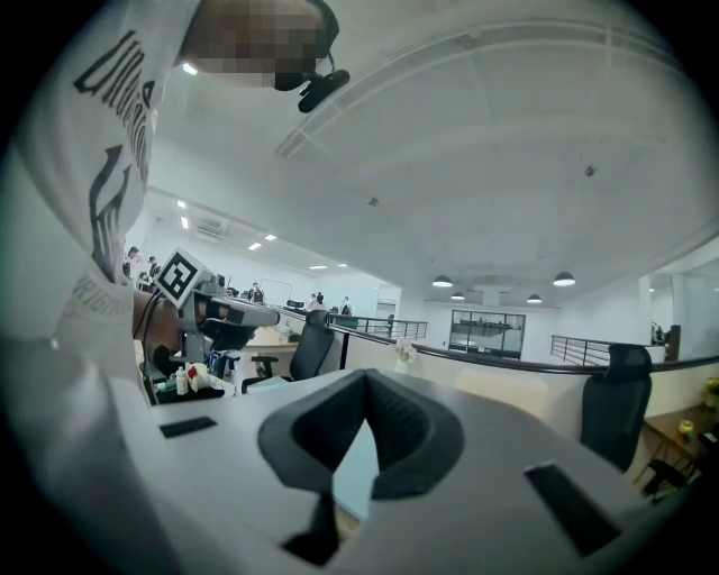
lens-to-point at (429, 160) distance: 2.18 meters
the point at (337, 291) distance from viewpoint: 6.26 meters
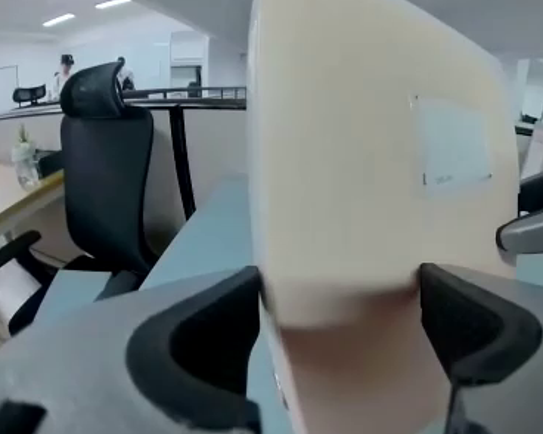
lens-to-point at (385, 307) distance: 0.11 meters
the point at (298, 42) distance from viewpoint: 0.08 meters
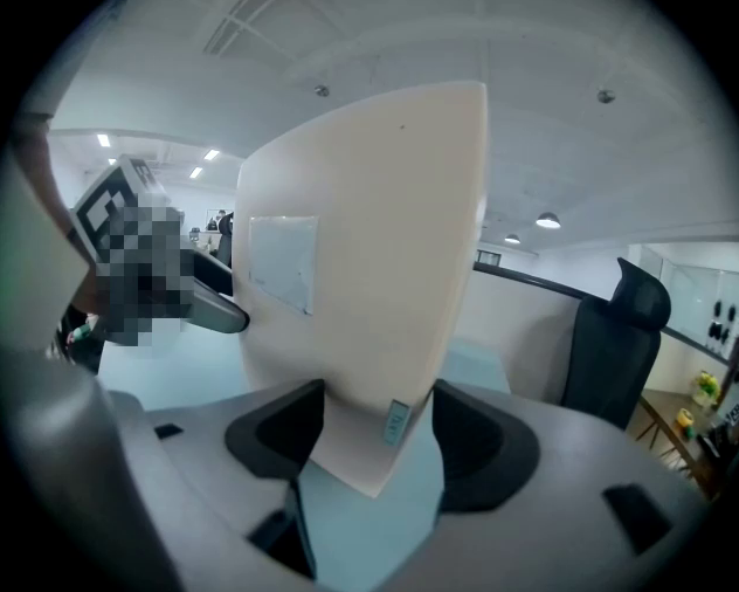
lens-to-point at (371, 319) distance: 0.07 meters
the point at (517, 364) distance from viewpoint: 0.47 meters
